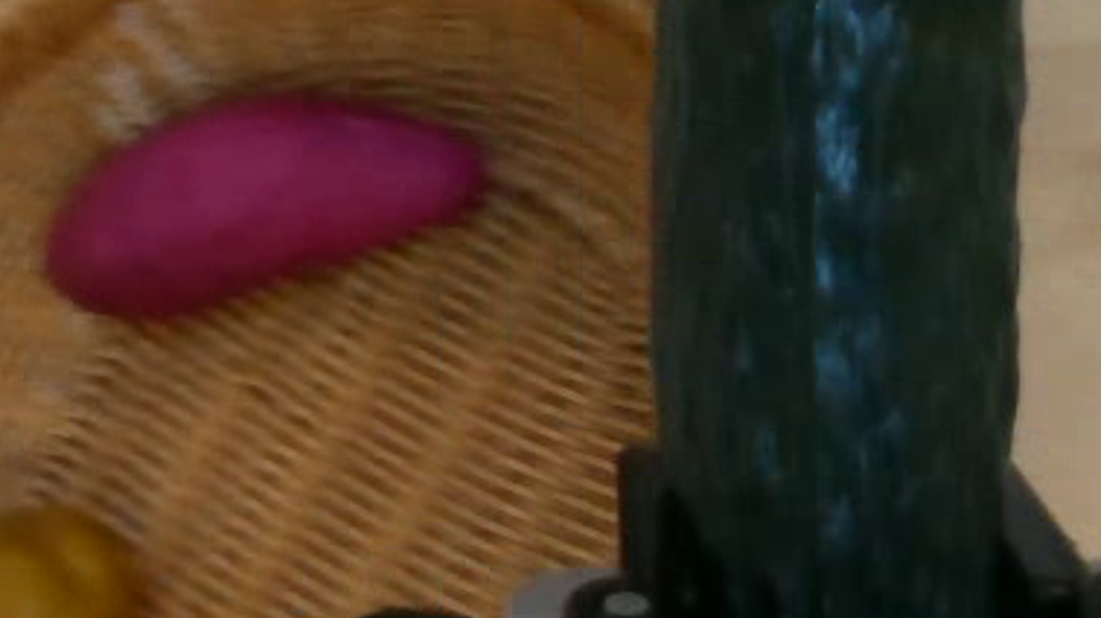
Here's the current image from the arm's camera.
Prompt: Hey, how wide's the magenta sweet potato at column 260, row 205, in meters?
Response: Around 0.044 meters across.

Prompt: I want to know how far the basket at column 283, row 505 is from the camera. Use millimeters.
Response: 433 millimeters or so.

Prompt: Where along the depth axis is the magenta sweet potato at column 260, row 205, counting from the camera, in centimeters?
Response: Around 41.4 centimeters.

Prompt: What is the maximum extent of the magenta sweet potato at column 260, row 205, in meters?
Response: Maybe 0.107 meters.

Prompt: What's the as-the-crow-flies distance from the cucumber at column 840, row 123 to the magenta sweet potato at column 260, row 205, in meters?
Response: About 0.284 meters, straight-line.

